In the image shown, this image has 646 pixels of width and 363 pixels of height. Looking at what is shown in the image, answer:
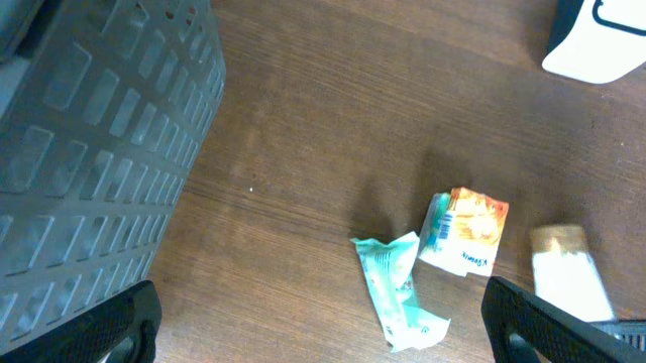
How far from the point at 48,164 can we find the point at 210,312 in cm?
25.5

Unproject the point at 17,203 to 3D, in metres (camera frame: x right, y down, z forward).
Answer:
(-0.118, 0.008, 0.125)

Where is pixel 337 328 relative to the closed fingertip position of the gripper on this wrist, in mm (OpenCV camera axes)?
(15, 122, 254)

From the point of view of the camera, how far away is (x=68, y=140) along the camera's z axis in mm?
140

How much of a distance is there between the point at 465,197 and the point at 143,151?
282 mm

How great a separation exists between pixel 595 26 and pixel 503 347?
407 mm

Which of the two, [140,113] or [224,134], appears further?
[224,134]

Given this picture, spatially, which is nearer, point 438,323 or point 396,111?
point 438,323

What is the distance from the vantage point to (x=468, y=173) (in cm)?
38.1

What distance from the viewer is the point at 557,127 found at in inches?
15.54

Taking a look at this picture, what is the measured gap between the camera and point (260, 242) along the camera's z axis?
0.357 meters

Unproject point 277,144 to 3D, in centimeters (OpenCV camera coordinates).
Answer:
(-5.3, -4.3, 37.3)

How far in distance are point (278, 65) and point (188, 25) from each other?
0.178 metres

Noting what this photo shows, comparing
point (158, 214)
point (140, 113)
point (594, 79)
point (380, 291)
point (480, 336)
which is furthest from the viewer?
point (594, 79)

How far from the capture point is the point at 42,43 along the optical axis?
10.9cm

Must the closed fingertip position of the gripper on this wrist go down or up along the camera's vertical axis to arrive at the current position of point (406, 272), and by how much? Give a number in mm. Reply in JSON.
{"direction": "down", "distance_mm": 56}

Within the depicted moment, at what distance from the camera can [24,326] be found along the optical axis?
16.0 centimetres

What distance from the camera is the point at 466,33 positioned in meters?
0.406

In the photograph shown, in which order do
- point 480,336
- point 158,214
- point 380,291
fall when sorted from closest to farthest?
point 158,214, point 380,291, point 480,336

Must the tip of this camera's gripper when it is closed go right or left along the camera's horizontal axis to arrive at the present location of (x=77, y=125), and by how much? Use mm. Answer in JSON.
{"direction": "left", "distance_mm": 107}

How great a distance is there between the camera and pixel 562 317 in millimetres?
73

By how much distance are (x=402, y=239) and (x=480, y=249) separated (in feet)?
0.248

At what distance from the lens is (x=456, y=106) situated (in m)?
0.392

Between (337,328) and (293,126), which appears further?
(293,126)

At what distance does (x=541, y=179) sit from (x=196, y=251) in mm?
404

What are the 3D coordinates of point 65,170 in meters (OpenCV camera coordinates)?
(-0.117, -0.005, 0.146)

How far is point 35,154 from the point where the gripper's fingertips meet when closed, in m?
0.122
